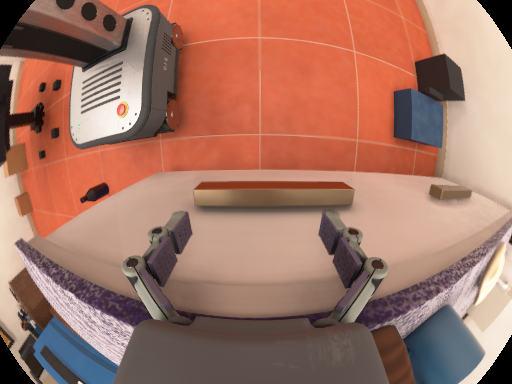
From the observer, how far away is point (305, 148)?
2.086 feet

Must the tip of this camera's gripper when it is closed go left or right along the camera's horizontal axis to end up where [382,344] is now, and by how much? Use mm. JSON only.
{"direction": "right", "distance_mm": 76}

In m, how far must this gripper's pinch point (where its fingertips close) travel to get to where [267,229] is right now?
0.095

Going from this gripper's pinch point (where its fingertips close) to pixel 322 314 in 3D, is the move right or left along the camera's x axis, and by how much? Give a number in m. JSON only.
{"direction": "right", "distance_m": 0.042}

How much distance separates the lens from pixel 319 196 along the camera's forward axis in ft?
0.925

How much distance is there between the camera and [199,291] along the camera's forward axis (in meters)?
0.116

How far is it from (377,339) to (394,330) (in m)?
0.021

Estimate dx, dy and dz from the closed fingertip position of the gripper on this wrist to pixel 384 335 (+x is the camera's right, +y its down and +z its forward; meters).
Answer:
(0.081, 0.065, -0.075)

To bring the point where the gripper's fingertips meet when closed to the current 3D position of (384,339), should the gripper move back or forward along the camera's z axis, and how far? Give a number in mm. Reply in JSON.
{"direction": "back", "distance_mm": 78}

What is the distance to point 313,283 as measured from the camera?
124mm

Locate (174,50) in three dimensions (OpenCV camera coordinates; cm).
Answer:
(-28.0, -48.5, 42.2)

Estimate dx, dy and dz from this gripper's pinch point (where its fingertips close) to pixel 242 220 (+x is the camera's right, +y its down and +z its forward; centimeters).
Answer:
(-1.9, 1.6, 11.5)

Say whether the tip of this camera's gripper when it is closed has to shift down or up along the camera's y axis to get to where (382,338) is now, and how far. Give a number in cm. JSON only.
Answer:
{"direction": "down", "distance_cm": 6.5}

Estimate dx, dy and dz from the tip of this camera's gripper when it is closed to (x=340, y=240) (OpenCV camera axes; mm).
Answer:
(54, 5, -38)

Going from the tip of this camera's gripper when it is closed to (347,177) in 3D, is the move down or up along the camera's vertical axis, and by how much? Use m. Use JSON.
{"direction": "up", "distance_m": 0.071}

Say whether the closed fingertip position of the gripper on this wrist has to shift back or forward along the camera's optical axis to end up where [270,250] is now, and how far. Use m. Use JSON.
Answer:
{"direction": "forward", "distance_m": 0.047}

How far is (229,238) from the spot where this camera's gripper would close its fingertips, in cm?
8.3

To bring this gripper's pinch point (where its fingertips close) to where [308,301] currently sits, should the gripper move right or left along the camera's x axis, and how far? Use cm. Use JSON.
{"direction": "right", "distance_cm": 3.9}
